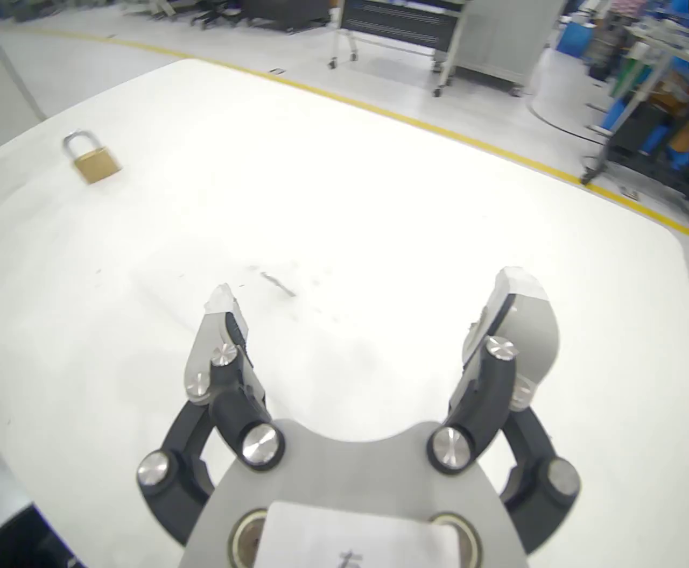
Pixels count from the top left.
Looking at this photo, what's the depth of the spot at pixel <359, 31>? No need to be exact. 2.18 m
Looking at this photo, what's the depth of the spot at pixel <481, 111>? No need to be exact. 2.13 m
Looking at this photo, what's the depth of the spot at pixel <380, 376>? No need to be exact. 0.20 m
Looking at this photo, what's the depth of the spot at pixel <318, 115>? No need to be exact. 0.46 m
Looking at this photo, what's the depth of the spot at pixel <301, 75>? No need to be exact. 2.56 m
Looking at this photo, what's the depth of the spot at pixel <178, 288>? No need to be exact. 0.25 m
